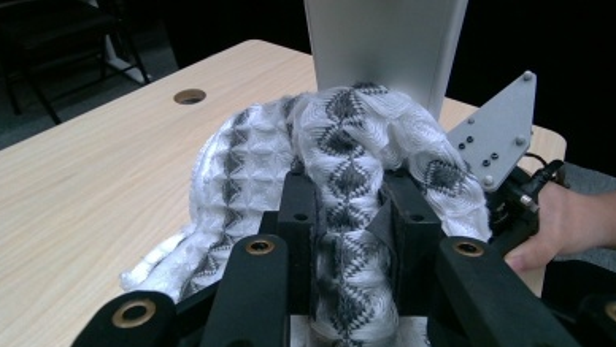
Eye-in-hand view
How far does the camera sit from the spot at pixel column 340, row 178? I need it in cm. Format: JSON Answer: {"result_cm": 9.1}
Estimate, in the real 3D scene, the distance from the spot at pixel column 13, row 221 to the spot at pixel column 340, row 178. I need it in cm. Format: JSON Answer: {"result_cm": 39.9}
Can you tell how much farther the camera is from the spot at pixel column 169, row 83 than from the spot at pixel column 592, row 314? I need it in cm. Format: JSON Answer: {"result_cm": 51.5}
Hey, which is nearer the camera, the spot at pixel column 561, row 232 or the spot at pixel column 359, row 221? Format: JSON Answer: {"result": "spot at pixel column 359, row 221"}
